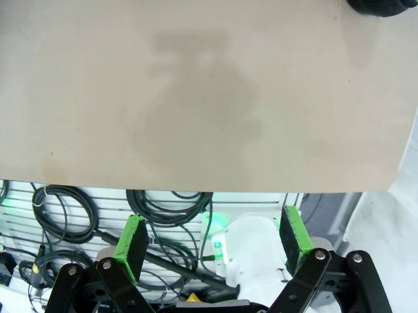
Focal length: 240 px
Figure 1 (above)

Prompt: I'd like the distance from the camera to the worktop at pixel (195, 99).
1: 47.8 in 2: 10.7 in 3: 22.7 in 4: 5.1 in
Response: 2

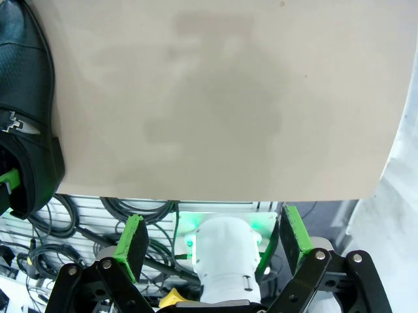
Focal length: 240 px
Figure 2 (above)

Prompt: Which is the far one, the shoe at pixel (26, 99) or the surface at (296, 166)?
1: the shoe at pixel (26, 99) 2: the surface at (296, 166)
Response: 2

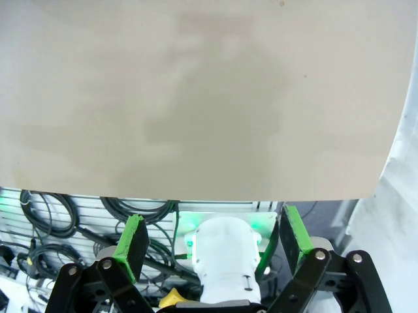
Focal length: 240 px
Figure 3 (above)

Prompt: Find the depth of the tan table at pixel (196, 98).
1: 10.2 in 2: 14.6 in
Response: 1

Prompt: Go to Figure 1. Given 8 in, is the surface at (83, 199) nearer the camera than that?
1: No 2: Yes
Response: 1

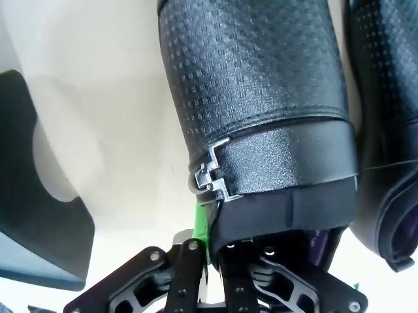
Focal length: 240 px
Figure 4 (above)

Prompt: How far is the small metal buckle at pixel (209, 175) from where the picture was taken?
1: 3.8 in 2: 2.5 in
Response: 1

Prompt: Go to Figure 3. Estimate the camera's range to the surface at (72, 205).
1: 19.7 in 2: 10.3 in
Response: 1

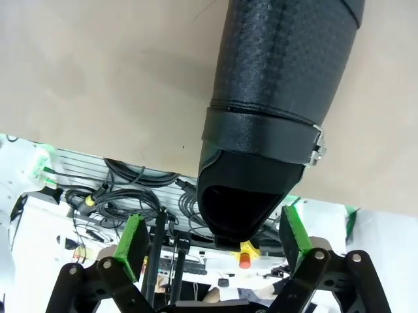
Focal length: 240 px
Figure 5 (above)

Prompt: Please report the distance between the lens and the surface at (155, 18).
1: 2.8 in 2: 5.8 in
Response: 2

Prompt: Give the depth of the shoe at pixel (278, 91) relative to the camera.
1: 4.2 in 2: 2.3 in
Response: 1

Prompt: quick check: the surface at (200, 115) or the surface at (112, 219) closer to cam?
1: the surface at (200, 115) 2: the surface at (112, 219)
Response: 1

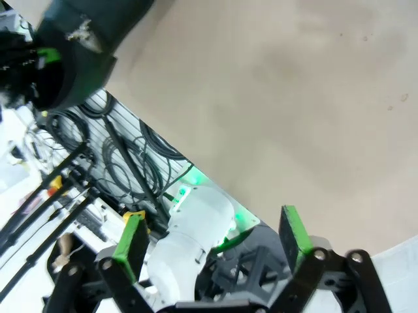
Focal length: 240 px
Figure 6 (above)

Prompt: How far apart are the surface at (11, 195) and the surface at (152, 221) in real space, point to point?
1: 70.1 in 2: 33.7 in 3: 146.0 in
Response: 2

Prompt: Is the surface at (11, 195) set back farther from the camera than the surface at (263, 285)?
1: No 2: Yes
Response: 1

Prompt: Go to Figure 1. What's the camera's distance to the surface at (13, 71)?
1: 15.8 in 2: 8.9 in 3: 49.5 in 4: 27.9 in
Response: 2

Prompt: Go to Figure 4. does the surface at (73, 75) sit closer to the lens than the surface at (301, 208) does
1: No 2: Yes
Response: 1

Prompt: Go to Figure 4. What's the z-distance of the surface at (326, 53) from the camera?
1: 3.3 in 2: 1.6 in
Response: 1

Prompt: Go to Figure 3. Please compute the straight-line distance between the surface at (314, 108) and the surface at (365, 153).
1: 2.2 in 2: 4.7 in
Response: 2

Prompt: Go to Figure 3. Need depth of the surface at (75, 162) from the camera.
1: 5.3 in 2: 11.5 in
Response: 2

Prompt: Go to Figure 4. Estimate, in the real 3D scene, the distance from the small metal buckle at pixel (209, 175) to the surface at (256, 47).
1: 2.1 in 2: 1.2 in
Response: 1

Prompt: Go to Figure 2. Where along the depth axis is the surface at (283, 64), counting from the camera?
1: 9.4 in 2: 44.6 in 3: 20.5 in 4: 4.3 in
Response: 1

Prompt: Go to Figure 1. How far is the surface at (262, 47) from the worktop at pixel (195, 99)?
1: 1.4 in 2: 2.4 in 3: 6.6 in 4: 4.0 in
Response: 4

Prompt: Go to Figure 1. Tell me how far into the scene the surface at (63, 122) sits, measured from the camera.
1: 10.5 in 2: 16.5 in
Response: 1

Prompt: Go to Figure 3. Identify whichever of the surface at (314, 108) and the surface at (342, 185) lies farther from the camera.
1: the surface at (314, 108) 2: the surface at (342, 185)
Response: 2

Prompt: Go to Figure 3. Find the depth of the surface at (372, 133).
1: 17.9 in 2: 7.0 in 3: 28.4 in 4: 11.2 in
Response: 4

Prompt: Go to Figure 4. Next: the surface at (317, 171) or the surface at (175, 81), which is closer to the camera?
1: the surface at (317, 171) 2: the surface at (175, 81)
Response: 1

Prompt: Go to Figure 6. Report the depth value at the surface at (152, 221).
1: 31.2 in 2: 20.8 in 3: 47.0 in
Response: 1

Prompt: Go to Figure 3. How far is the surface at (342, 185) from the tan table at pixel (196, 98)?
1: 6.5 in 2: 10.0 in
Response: 2

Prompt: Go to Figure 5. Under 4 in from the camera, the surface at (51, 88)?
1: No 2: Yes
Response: 1

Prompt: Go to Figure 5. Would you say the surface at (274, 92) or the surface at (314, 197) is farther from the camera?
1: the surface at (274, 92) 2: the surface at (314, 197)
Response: 2

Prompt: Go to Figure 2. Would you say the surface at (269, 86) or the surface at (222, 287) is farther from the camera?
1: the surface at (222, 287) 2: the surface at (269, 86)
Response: 1

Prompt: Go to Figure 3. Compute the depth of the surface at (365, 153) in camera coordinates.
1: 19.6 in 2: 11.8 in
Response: 2

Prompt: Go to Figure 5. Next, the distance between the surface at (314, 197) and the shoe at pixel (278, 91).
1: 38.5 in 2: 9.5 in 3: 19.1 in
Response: 2

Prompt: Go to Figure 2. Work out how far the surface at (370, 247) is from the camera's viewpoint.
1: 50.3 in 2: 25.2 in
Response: 1

